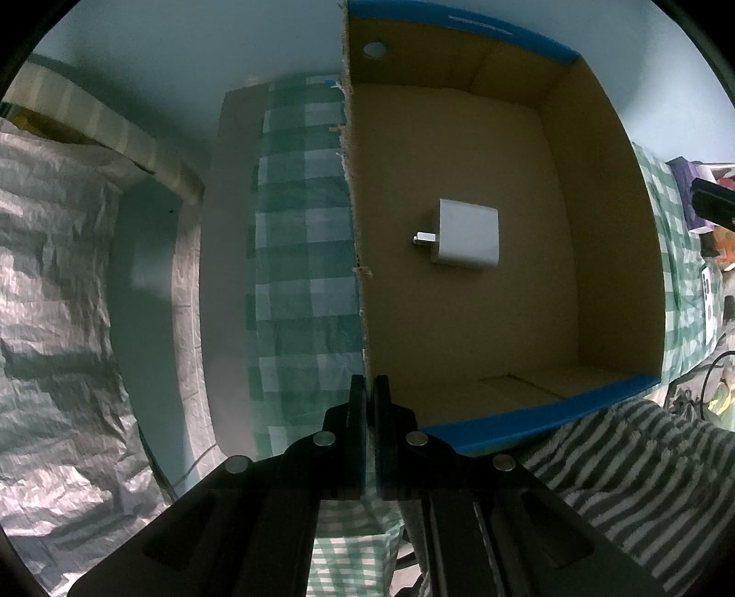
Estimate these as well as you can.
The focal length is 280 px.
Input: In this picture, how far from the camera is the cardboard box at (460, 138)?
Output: 0.222 m.
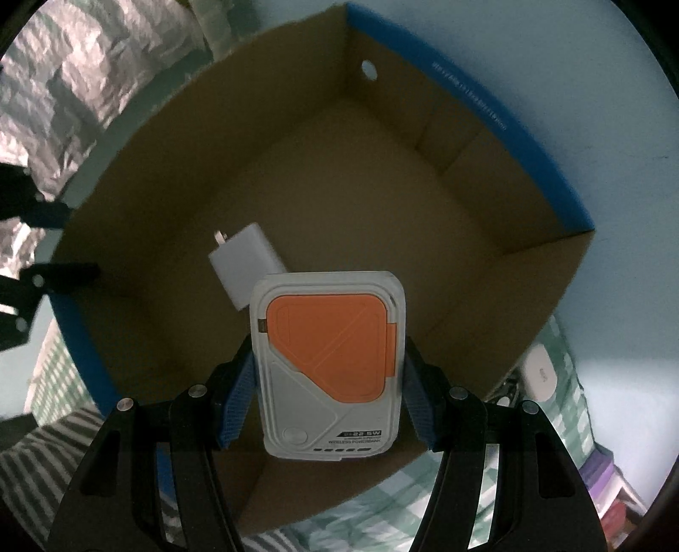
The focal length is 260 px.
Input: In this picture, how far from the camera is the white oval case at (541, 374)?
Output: 0.173 m.
